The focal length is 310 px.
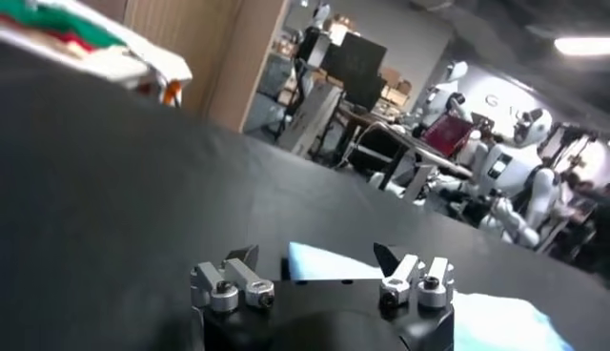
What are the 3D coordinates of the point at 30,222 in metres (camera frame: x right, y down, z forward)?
(-0.185, 0.031, 0.209)

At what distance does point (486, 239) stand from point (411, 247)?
303mm

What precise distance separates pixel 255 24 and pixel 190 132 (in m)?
1.198

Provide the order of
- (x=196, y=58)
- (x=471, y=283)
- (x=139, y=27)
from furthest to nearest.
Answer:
(x=196, y=58), (x=139, y=27), (x=471, y=283)

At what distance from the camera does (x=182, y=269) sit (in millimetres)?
230

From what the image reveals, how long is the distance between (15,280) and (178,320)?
9.0cm

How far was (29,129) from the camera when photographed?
0.988 ft

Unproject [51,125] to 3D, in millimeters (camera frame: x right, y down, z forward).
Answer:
(-265, -53, 323)

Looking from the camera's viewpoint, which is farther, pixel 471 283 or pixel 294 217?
pixel 471 283

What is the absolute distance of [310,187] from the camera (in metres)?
0.483

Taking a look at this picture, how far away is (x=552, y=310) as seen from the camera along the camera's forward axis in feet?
1.527

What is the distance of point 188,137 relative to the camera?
44.9cm

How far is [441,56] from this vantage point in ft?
20.891

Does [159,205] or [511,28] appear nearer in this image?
[159,205]

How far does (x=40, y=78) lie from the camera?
40.8 centimetres

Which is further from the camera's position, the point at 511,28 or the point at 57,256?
the point at 511,28

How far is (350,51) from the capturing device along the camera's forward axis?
214.4 cm

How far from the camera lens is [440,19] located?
622.3 centimetres

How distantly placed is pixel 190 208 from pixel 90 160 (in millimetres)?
106

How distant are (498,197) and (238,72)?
4.707 feet

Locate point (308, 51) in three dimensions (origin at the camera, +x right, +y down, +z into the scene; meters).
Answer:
(0.026, -1.182, 2.971)

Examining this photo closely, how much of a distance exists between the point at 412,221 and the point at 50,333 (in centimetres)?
49.8

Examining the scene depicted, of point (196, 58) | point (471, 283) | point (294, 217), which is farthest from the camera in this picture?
point (196, 58)
